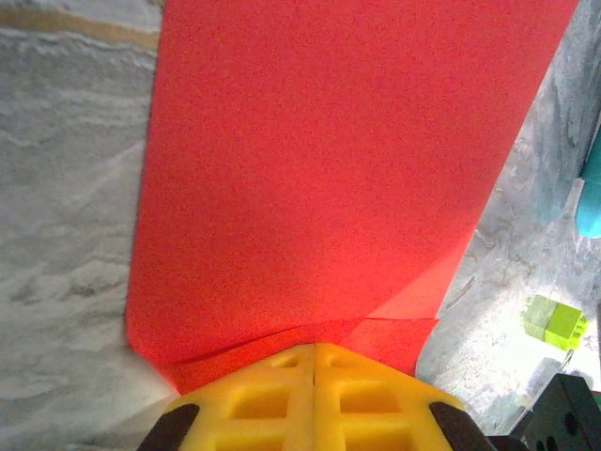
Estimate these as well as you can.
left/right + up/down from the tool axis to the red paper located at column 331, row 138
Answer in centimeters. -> Needs 0.4 centimetres to the right and 5.5 centimetres up to point at the red paper located at column 331, row 138.
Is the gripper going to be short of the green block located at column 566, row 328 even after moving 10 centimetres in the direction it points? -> yep
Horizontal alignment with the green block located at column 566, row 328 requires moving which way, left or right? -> Pretty sure it's right.
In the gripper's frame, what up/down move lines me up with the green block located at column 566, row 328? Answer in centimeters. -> The up/down offset of the green block located at column 566, row 328 from the tool axis, in the gripper frame, is 14.9 centimetres down.
